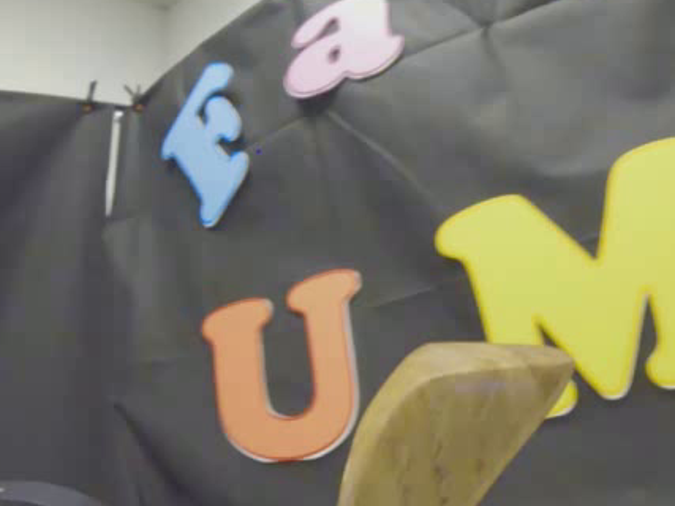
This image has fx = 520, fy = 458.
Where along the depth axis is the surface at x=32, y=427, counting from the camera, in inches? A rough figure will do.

34 inches

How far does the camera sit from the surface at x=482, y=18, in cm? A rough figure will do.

73 centimeters

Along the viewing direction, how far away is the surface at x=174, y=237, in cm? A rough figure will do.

106 centimeters

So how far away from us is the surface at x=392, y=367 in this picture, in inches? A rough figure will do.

27 inches

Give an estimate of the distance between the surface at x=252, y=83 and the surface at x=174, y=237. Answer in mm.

398 millimeters

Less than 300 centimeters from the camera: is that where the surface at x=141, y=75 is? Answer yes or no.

yes

